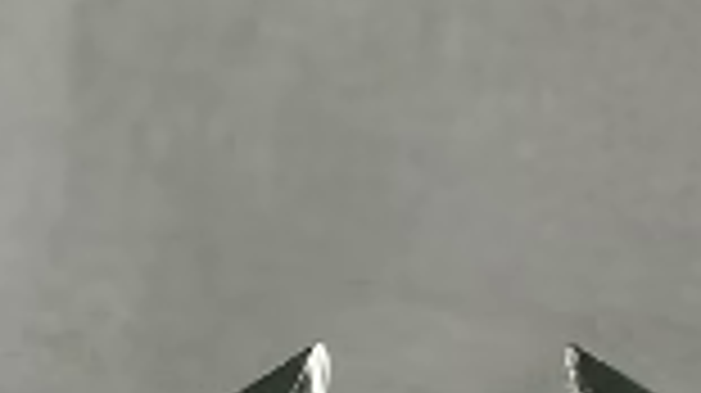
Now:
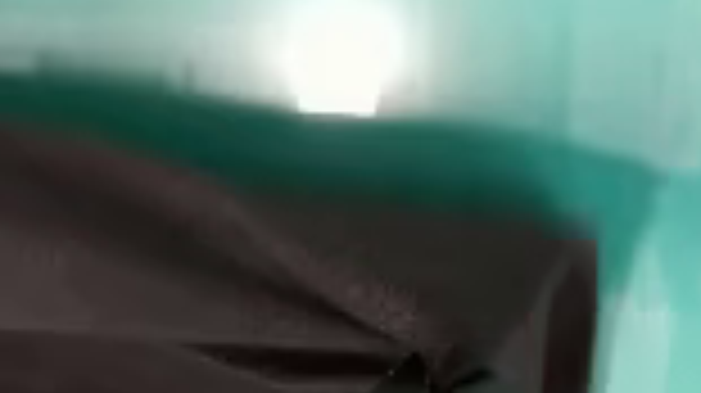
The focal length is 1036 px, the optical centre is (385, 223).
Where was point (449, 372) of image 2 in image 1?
on the gripper
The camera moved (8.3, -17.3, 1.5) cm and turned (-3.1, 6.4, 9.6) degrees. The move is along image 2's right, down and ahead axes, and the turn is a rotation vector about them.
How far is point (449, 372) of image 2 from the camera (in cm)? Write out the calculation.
In image 1: it moves with the camera, so can't triangulate
Depth by eye ≈ 15.3 cm
